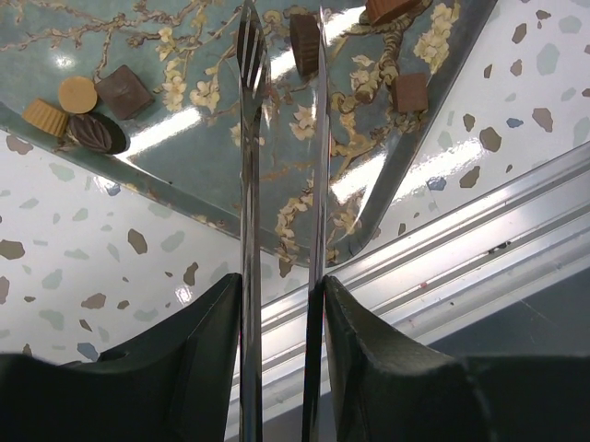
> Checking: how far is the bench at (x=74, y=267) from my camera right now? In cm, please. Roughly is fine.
28 centimeters
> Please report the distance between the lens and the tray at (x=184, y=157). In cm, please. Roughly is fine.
26 centimeters
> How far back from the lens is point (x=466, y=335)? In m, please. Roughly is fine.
0.28 meters
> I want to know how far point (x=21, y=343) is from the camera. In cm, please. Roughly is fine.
29 centimeters
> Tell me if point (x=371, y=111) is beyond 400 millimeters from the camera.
no
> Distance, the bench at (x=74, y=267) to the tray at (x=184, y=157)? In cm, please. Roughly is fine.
12 centimeters
